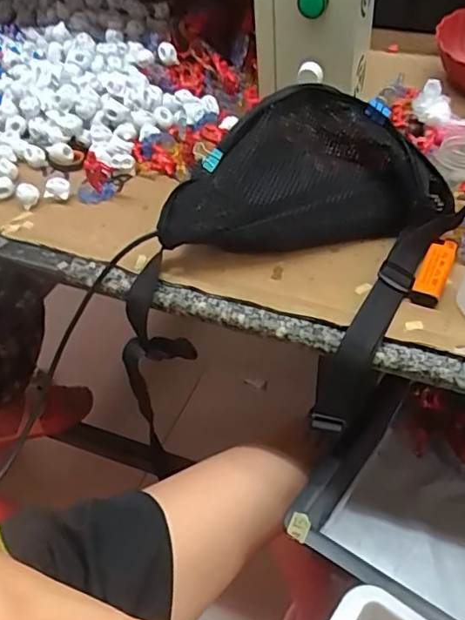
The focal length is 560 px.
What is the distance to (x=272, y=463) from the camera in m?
0.577

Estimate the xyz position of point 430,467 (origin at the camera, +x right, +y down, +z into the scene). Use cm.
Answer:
(22.9, 18.2, 62.1)

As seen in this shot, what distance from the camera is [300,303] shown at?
1.539 feet

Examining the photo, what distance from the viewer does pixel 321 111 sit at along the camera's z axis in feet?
1.609

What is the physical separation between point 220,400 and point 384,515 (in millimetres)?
843

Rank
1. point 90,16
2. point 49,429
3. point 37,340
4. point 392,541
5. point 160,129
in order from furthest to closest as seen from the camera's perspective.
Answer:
point 49,429, point 37,340, point 90,16, point 160,129, point 392,541

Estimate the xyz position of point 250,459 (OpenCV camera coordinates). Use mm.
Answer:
(19, 157, 579)

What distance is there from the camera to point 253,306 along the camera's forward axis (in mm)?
480

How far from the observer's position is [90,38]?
79.5 centimetres

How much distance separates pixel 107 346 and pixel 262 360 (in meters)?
0.526

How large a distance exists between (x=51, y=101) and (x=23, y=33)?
0.718 feet

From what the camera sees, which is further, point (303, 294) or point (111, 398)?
point (111, 398)

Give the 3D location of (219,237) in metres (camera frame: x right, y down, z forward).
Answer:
(-0.011, -0.063, 0.494)

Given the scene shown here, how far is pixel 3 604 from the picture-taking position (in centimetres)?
21.2

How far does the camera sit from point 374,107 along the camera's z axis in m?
0.482

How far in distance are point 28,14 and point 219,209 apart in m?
0.675

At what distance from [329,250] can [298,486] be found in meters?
0.250

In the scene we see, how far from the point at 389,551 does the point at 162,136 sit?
0.517 meters

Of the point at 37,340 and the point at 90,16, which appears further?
the point at 37,340

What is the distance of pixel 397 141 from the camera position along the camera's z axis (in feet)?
1.580

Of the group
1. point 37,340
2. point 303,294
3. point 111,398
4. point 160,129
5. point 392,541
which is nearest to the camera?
point 303,294

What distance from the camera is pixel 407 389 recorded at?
0.654 meters

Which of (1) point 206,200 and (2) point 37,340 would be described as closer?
(1) point 206,200
